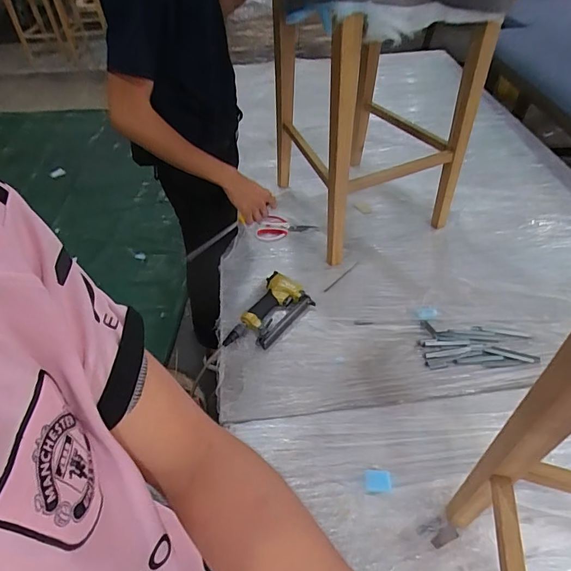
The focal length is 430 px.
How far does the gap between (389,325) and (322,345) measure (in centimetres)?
16.5

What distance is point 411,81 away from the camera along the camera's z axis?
1994mm

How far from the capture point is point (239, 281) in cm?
114.1

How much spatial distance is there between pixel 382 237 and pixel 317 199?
26.7cm

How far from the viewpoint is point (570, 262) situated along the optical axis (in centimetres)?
111.9

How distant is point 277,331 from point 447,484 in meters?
0.46

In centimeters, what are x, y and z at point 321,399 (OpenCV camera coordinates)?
(7.4, 23.5, 88.7)

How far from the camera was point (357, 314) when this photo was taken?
103.3 cm

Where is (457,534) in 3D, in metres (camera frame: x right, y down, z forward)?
(0.279, 0.405, 0.696)

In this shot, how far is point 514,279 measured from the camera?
1.09m

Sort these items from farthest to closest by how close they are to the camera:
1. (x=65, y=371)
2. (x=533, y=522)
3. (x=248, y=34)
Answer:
(x=248, y=34)
(x=533, y=522)
(x=65, y=371)

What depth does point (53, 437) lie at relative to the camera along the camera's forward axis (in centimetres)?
20.7

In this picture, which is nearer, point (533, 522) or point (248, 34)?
point (533, 522)

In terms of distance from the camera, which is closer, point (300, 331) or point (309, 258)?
point (300, 331)

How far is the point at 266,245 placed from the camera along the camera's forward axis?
1.24 meters

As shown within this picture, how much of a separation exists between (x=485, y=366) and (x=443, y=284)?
241mm

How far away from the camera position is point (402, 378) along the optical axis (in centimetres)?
91.1

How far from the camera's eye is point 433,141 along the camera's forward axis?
1.16 m

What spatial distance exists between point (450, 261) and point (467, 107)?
0.38m

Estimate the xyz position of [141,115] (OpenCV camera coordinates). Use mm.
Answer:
(-285, -335, 845)

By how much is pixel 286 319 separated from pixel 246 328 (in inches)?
3.86

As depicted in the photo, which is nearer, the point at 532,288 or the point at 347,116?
the point at 347,116

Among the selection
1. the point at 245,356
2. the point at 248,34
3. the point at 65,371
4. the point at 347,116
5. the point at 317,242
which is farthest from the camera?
the point at 248,34
